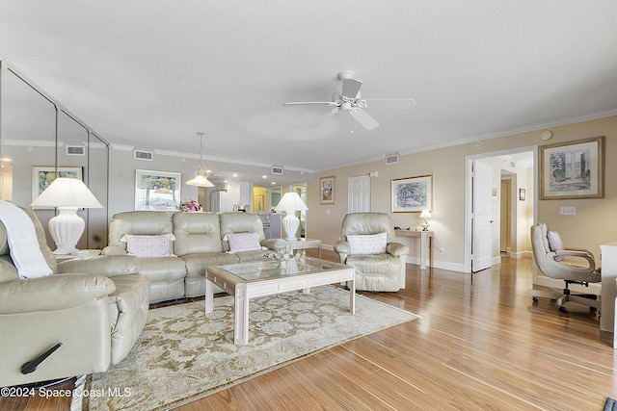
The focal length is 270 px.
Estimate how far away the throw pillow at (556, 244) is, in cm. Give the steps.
Opposite edges: (552, 230), (559, 261)
Real span ≈ 37.9 cm
Apparent span = √((559 - 552)² + (261 - 230)²) = 32 px
Distance = focal length · real span / apparent span = 270 · 37.9 / 32 = 319.8 cm
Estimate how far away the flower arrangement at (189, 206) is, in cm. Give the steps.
Opposite edges: (178, 206), (202, 206)
Real span ≈ 39.2 cm
Apparent span = 202 - 178 = 24 px
Distance = focal length · real span / apparent span = 270 · 39.2 / 24 = 441.0 cm
